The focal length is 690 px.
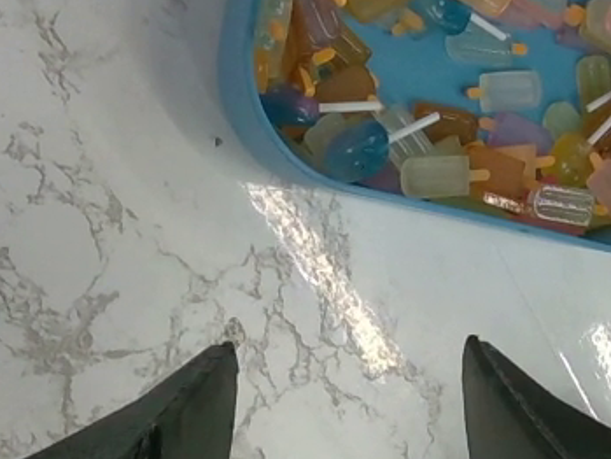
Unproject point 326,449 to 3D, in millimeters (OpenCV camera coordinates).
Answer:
(8, 83, 256)

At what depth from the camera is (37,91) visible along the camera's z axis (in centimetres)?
21.0

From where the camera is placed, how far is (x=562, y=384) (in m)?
0.297

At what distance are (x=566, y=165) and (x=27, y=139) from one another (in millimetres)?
193

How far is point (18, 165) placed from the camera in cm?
21.0

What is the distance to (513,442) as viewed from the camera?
97 millimetres

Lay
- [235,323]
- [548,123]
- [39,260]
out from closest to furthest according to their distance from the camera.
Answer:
[39,260]
[235,323]
[548,123]

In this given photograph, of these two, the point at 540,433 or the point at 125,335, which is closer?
the point at 540,433

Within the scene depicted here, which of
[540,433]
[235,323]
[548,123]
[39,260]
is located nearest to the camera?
[540,433]

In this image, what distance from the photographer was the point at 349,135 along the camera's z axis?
21.6 cm

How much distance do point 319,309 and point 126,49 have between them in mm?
108

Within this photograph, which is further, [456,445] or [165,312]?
[456,445]

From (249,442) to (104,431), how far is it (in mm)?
157

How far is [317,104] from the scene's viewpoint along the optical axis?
0.686 ft

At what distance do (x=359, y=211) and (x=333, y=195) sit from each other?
1.2 centimetres

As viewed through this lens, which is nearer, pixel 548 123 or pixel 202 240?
pixel 202 240

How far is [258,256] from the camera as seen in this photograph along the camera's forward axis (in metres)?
0.240

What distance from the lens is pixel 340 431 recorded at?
0.257 m

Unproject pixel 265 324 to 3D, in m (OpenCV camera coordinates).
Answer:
(-0.014, 0.034, 0.243)

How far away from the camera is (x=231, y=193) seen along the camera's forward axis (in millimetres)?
235

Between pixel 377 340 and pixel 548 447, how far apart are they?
17.6 centimetres

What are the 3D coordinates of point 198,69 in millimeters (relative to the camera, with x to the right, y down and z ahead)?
(-34, -51, 227)

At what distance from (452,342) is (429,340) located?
0.43 inches
